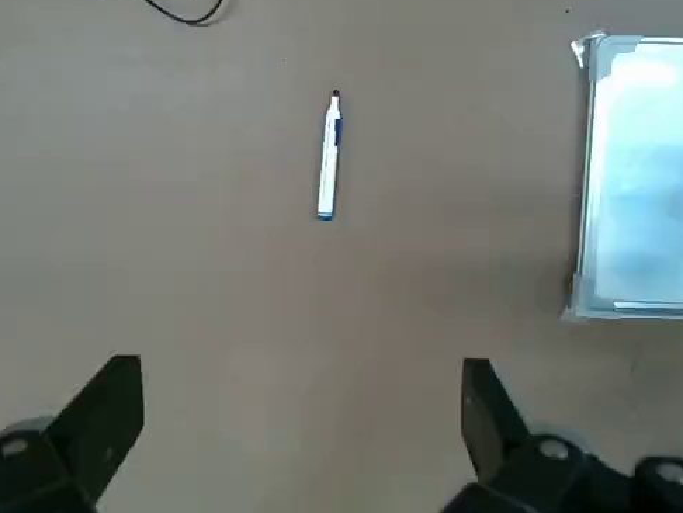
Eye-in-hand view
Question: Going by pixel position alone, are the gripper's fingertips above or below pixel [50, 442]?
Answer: Above.

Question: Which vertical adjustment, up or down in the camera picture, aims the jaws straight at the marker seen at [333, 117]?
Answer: Up.

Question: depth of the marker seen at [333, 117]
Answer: Approximately 57.5 cm.

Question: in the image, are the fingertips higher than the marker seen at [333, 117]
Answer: No.

